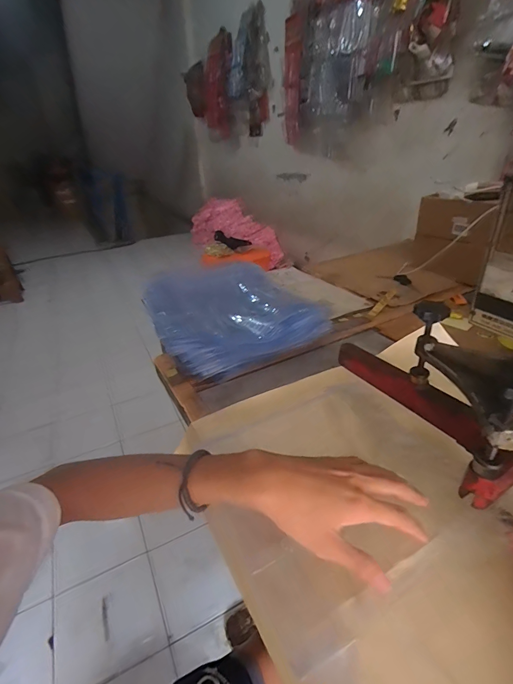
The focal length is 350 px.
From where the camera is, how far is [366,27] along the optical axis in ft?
6.950

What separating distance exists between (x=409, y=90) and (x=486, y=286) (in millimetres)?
1953

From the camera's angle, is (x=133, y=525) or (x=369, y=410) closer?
(x=369, y=410)

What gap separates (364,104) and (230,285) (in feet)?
6.611

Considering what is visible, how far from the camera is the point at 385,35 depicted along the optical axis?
1.880 m

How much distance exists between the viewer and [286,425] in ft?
1.586

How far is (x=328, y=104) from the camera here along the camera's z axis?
232.2cm

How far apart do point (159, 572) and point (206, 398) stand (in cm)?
94.9

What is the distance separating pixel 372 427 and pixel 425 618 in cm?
21.9

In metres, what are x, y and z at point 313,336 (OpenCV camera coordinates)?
(0.106, -0.010, 0.654)

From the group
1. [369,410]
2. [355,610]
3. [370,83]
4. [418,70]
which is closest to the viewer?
[355,610]

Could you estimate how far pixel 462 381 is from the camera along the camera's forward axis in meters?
0.349

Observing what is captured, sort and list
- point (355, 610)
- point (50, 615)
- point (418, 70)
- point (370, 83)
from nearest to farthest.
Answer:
point (355, 610)
point (50, 615)
point (418, 70)
point (370, 83)

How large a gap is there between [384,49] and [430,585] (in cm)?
248.8

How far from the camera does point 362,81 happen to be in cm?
211.9

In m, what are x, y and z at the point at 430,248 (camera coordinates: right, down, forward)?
(0.506, -0.272, 1.017)

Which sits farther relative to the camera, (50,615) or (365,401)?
(50,615)

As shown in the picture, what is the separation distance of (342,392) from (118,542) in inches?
45.22

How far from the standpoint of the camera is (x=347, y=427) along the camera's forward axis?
470mm

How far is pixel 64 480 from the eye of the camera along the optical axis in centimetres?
37.5

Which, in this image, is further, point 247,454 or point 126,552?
point 126,552

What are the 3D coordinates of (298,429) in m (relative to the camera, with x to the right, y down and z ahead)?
(0.057, 0.119, 0.475)

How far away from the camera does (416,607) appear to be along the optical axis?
0.944ft
